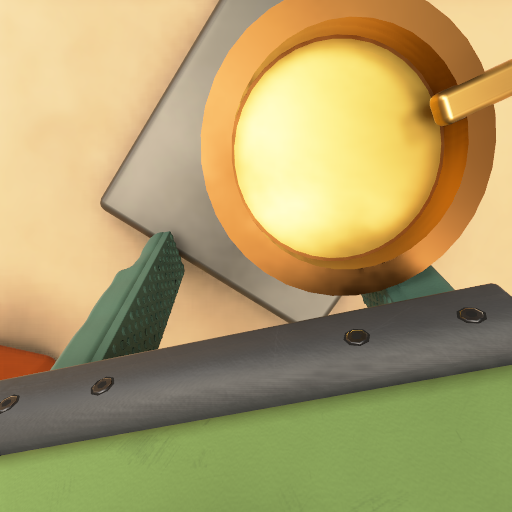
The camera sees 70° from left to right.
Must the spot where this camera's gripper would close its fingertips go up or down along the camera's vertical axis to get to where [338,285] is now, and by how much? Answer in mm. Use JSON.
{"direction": "down", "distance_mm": 18}

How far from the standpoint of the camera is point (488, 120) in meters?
0.088

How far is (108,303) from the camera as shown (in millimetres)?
126

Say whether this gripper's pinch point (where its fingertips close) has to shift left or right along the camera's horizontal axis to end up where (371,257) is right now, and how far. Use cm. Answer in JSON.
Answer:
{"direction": "right", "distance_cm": 3.4}

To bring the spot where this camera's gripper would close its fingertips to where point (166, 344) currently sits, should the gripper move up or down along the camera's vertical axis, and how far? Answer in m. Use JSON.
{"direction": "down", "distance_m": 0.064}

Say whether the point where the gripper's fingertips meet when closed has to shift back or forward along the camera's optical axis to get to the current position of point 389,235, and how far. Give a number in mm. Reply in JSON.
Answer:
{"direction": "back", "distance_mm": 83}

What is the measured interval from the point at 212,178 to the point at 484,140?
0.067 metres

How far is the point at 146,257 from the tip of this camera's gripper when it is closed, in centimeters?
5.5

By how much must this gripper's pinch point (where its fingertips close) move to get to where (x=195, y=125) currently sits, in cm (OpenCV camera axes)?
(-2.8, -5.4, -0.4)

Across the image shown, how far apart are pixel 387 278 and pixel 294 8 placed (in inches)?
2.63

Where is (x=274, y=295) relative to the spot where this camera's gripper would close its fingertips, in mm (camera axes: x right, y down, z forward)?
(12, 33, 18)

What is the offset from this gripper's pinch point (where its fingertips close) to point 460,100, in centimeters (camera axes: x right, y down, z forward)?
(5.0, -2.6, -10.0)

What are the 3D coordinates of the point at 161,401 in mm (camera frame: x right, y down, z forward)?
(-17, 26, 65)

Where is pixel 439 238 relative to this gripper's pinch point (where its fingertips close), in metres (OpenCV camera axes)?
(0.049, 0.006, -0.092)

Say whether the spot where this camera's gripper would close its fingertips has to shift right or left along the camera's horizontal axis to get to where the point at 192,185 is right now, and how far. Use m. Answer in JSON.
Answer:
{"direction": "left", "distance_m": 0.031}

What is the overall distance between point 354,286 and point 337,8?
0.211 ft

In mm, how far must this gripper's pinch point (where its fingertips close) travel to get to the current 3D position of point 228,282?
32

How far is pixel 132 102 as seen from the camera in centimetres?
19.1

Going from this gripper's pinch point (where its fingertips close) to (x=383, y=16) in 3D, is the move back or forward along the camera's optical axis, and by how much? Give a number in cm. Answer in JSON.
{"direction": "back", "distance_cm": 10.4}

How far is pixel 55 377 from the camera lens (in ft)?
0.257
